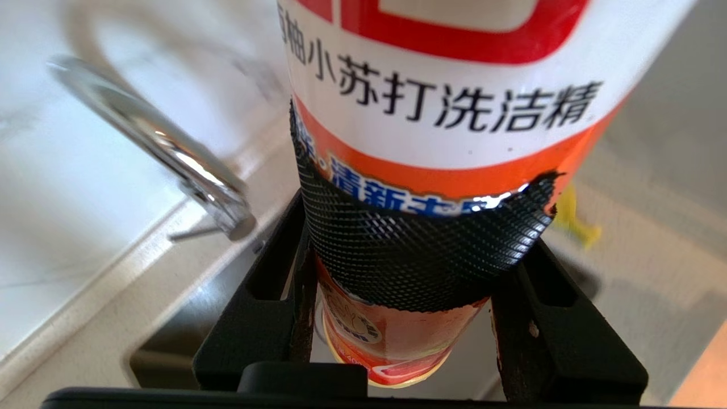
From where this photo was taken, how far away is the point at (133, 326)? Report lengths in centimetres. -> 55.1 centimetres
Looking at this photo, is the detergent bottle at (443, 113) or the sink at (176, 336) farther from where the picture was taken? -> the sink
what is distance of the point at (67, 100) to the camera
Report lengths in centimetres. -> 38.9 centimetres
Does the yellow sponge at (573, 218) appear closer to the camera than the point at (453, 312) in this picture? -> no
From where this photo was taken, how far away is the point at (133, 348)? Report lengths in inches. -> 21.0 inches
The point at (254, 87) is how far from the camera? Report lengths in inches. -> 21.1 inches
